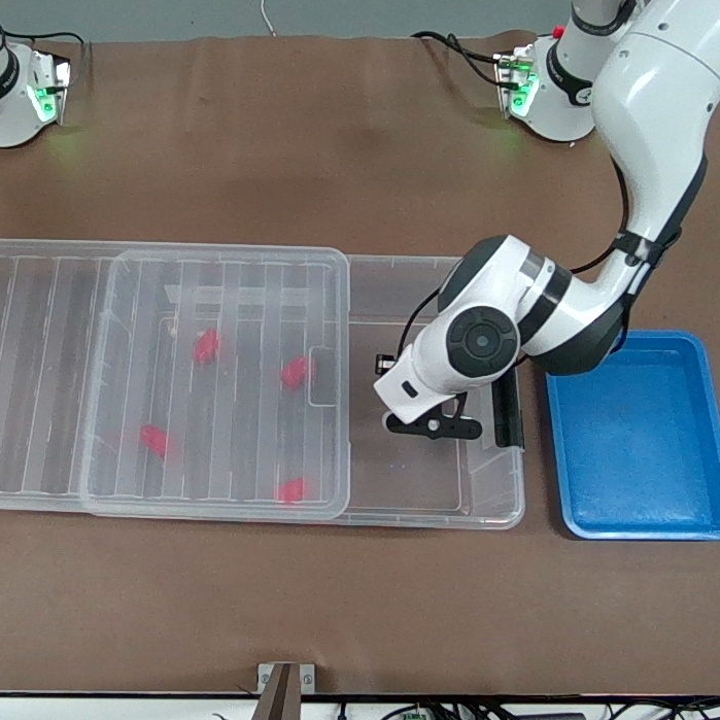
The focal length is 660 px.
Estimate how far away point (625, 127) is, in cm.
63.9
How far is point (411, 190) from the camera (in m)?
1.259
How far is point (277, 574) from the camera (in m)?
1.021
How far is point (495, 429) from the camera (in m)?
0.910
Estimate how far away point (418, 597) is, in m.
1.008
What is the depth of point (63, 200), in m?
1.264
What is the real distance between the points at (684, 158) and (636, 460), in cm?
59.2
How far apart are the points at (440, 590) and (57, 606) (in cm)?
58.3
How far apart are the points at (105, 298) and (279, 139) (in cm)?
51.9
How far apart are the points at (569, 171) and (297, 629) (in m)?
0.957
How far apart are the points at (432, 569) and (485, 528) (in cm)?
10.5
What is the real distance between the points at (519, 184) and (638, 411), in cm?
46.4
